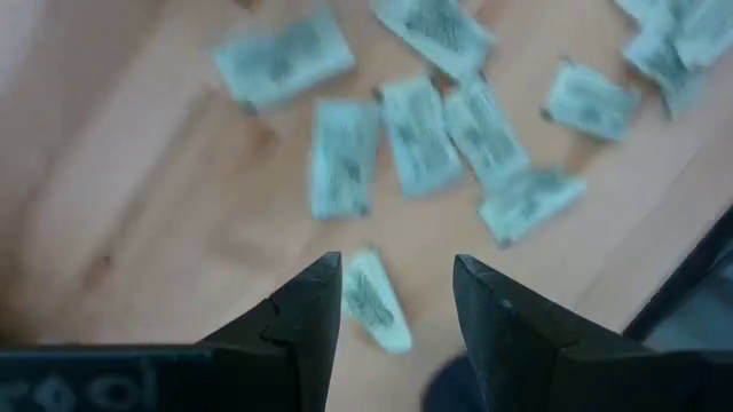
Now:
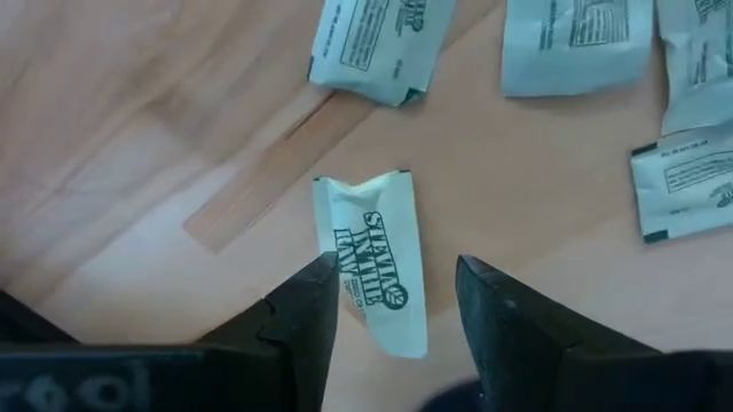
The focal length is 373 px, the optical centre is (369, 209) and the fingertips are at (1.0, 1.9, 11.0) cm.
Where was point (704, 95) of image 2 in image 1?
[493, 172]
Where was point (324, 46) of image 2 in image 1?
[316, 198]
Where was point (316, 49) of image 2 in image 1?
[312, 201]
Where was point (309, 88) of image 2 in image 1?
[312, 219]
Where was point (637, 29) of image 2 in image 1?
[452, 158]
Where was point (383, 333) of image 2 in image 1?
[383, 341]
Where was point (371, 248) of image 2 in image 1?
[367, 294]
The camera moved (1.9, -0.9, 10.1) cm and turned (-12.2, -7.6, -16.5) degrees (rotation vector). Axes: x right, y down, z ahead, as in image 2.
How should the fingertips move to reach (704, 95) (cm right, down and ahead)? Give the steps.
Match in image 1: (493, 172)
Lens distortion: small
With the camera's turn undone = (493, 172) rotated by (12.2, 7.6, 16.5) degrees = (574, 134)
Parallax in x = 574 − 704 = -130 px
Pixels from centre = 574 − 369 = 205 px
Depth = (focal length × move right − pixels from centre × move ahead) ÷ parallax = (373 × 1.9 − 205 × 10.1) ÷ (-130) = (708.7 − 2070.5) ÷ (-130) = -1361.8 ÷ (-130) = 10.5 cm
Right of the camera ≈ 9.6 cm
Down from the camera ≈ -3.3 cm
From the fingertips = (right, down, depth) − fingertips = (9.6, -3.3, 10.5) − (1.0, 1.9, 11.0) = (8.6, -5.2, -0.5) cm
Between the fingers? no
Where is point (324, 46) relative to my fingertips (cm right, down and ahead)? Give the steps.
Match in image 1: (316, 198)
Lens distortion: small
With the camera's turn undone = (316, 198) rotated by (12.2, 7.6, 16.5) degrees = (381, 110)
Parallax in y = 110 − 46 = 64 px
Pixels from centre = 110 − 209 = -99 px
Depth = (focal length × move down − pixels from centre × move ahead) ÷ parallax = (373 × (-0.9) − (-99) × 10.1) ÷ 64 = (-335.7 − (-999.9)) ÷ 64 = 664.2 ÷ 64 = 10.4 cm
Right of the camera = (x − centre x) × depth ÷ focal length = (324 − 369) × 10.4 ÷ 373 = -1.3 cm
Down from the camera = (y − centre y) × depth ÷ focal length = (46 − 209) × 10.4 ÷ 373 = -4.5 cm
From the fingertips = (right, down, depth) − fingertips = (-1.3, -4.5, 10.4) − (1.0, 1.9, 11.0) = (-2.3, -6.4, -0.6) cm
Between the fingers? no
